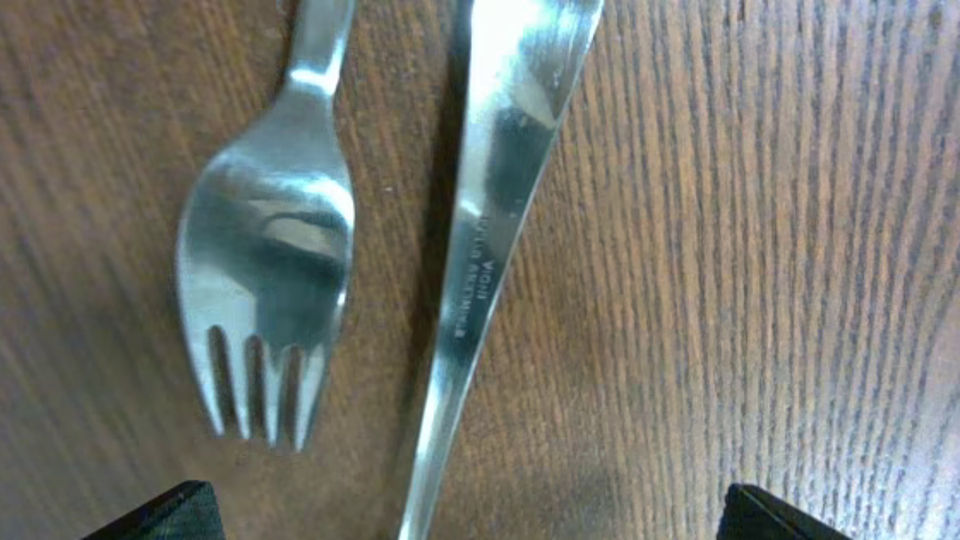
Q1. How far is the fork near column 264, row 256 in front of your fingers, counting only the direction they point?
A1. 0.010 m from the fingertips.

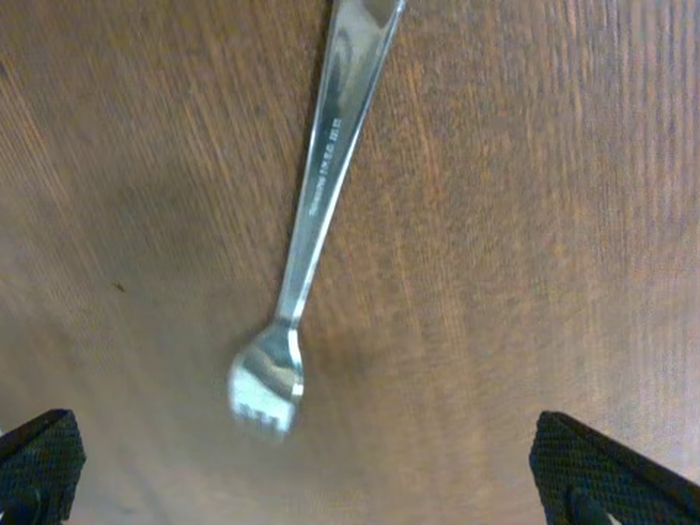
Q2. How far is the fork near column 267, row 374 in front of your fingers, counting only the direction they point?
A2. 0.072 m from the fingertips.

